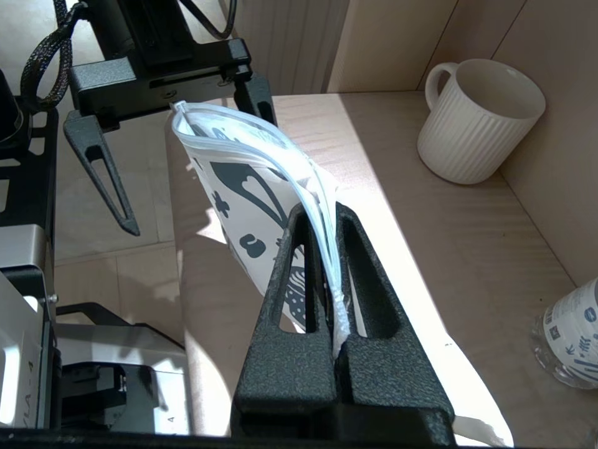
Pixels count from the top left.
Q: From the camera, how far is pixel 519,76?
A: About 39.9 centimetres.
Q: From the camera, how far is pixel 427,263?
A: About 37.3 centimetres.
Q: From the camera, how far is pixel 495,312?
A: About 35.5 centimetres.
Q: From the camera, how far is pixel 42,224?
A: About 43.6 centimetres.
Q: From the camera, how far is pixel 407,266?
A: About 36.6 centimetres.
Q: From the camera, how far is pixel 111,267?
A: About 113.3 centimetres.
